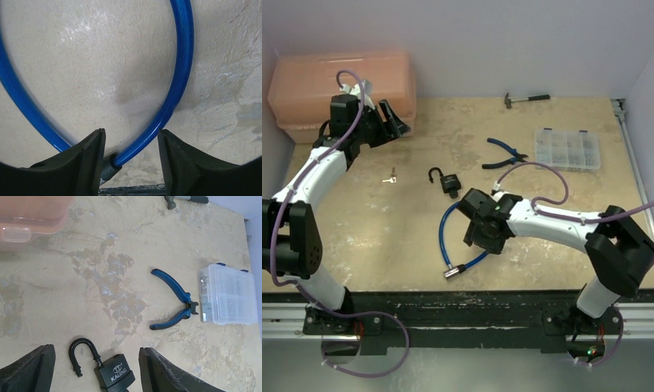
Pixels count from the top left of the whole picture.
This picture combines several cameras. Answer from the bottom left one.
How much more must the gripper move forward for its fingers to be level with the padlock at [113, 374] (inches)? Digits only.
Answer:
3.2
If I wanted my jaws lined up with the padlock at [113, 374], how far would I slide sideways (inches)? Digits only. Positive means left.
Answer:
-0.6
